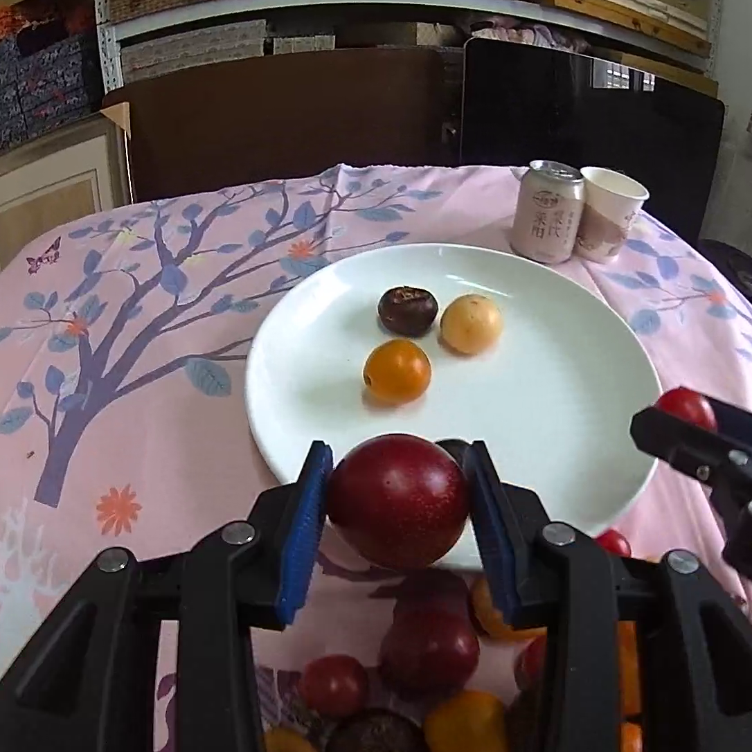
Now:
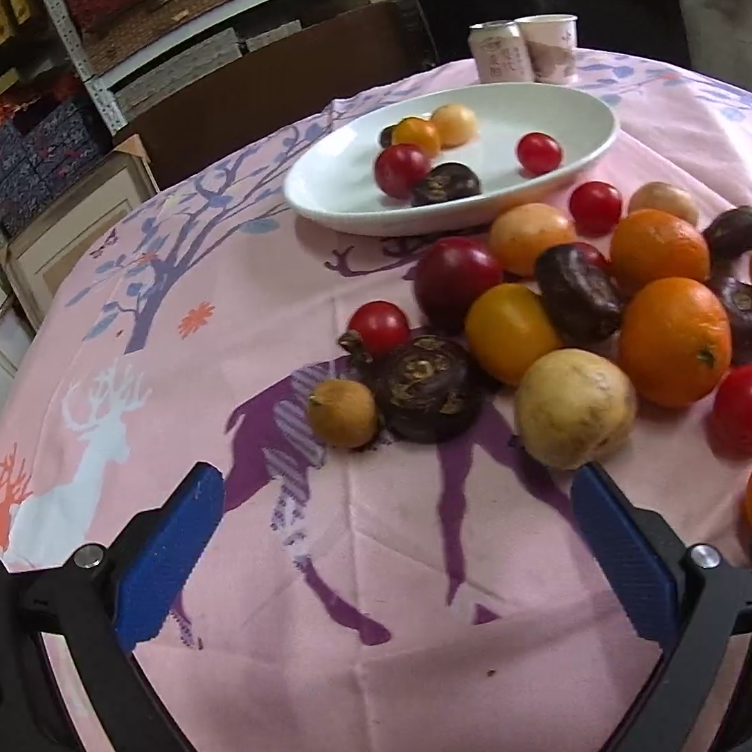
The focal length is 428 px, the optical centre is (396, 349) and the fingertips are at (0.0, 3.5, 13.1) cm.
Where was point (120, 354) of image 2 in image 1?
[29, 496]
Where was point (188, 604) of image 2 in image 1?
out of view
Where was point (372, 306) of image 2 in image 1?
[334, 663]
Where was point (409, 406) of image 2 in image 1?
out of view
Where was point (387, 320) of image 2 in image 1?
[346, 683]
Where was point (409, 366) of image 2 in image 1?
out of view
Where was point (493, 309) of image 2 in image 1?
[460, 721]
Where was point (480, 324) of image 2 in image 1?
[442, 730]
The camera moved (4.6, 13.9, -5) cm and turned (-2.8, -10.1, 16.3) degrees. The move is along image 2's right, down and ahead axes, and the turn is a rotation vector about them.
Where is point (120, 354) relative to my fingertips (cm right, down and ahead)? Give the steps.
Same point in image 1: (29, 496)
Lens distortion: too large to triangulate
Estimated depth ≈ 28.0 cm
Right of the camera ≈ -21.4 cm
Down from the camera ≈ 0.4 cm
From the fingertips = (right, down, depth) - fingertips = (-21.4, 0.4, 28.0) - (0.0, 3.5, 13.1) = (-21.4, -3.1, 14.9) cm
Would closing now pinch that exact spot? no
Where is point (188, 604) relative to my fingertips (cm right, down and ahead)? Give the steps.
Same point in image 1: out of view, so can't triangulate
Estimated depth ≈ 13.6 cm
Right of the camera ≈ -8.5 cm
Down from the camera ≈ 10.4 cm
From the fingertips = (right, down, depth) - fingertips = (-8.5, 10.4, 13.6) - (0.0, 3.5, 13.1) = (-8.5, 6.9, 0.5) cm
Would closing now pinch that exact spot? no
